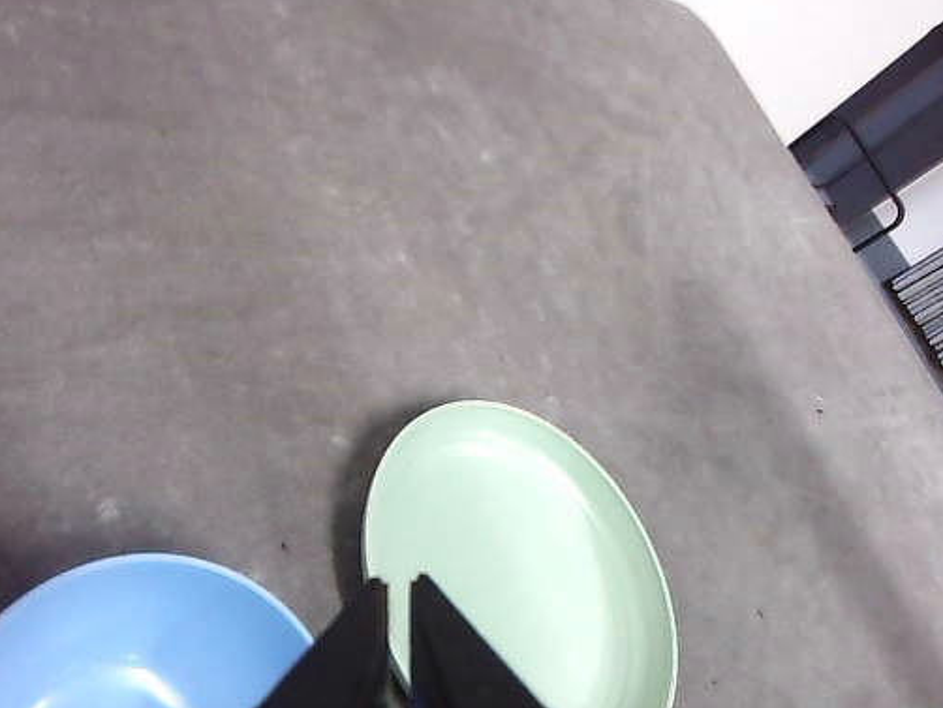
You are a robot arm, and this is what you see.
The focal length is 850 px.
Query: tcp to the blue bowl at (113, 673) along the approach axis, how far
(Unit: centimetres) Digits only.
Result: 16.4
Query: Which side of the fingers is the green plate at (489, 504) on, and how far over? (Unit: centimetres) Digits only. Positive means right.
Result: 4.8
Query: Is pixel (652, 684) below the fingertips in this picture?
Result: yes
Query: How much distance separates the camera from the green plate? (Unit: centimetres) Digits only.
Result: 47.2
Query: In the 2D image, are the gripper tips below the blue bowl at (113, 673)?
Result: no
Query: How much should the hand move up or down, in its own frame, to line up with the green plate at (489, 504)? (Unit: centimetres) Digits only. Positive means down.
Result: 15.0
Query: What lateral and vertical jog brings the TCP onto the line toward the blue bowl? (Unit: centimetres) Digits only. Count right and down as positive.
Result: -11.0, 14.2
